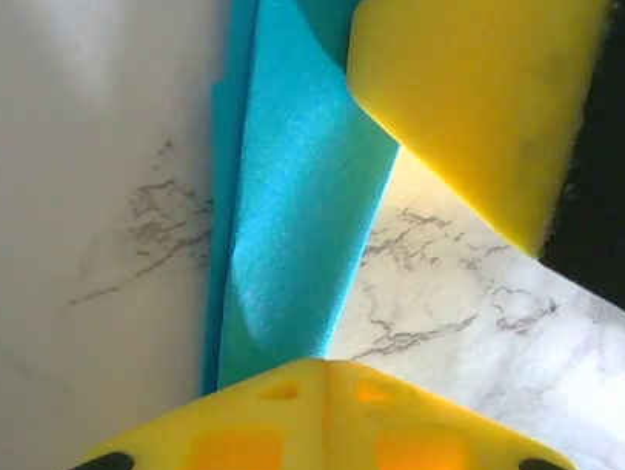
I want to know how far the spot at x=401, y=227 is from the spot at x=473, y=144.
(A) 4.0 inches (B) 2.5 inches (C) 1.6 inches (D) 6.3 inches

C

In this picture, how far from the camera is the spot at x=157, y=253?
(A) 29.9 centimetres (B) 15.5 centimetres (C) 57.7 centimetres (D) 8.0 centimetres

D

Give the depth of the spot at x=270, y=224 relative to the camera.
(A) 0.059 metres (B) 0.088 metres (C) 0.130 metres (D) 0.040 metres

B

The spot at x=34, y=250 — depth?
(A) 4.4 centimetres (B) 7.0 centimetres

B

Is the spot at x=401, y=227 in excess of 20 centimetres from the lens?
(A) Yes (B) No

B

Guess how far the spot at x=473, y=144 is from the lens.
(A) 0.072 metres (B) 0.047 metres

A

